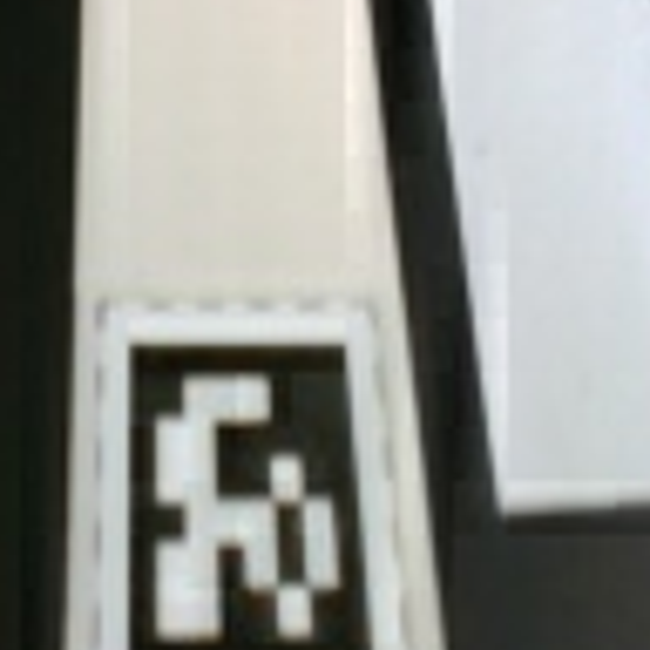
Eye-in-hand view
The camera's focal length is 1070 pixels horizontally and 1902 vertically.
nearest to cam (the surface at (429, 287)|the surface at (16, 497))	The surface at (16, 497)
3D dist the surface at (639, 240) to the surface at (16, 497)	13.3 cm
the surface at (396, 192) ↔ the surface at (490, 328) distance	2.6 cm
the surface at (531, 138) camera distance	24.0 cm
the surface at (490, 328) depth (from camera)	22.2 cm
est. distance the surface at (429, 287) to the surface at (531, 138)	3.4 cm
